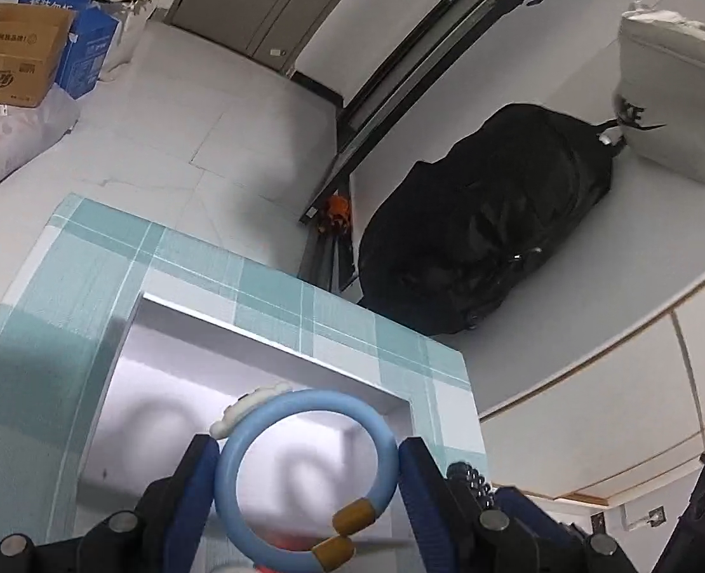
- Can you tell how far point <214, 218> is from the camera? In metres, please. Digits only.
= 0.973
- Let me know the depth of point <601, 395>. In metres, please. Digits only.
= 0.520
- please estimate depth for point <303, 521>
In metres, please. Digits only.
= 0.206
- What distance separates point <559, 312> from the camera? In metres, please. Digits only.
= 0.504
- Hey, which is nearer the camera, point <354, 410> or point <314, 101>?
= point <354, 410>
